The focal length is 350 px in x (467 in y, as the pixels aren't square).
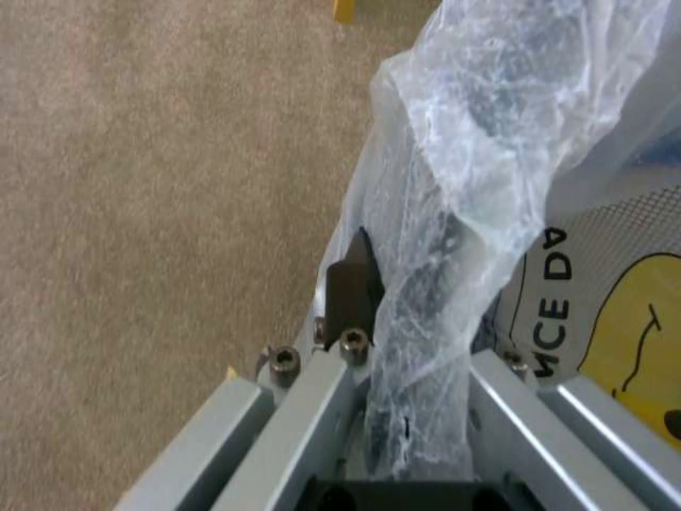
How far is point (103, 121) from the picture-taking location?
410 millimetres

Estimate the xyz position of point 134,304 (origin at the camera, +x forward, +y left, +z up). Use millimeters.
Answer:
(367, 219, -37)

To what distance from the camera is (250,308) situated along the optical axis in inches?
15.57

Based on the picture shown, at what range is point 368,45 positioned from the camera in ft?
1.779

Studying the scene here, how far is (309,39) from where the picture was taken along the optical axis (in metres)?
0.515

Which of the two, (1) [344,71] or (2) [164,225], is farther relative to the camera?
(1) [344,71]

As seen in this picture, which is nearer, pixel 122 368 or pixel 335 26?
pixel 122 368

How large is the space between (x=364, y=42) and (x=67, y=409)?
1.698ft

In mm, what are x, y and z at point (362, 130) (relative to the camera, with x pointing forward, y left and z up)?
(496, -33, 137)

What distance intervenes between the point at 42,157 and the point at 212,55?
220 millimetres

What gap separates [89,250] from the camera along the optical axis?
0.370 m

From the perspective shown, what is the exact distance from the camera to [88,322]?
13.88 inches

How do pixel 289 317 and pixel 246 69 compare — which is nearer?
pixel 289 317

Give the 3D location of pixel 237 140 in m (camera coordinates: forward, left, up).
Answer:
(0.445, 0.132, 0.114)

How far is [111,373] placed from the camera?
0.346 meters

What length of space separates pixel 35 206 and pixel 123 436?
21.1 centimetres

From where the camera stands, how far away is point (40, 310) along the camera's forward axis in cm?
34.5

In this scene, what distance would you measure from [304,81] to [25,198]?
34.5cm

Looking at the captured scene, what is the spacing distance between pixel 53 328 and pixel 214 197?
190 mm

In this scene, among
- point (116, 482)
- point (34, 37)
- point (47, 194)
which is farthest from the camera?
point (34, 37)

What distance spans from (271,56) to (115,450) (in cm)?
40.8

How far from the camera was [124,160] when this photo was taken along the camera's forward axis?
1.325 feet

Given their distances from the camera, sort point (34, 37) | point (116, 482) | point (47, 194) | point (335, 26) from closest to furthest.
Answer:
point (116, 482)
point (47, 194)
point (34, 37)
point (335, 26)
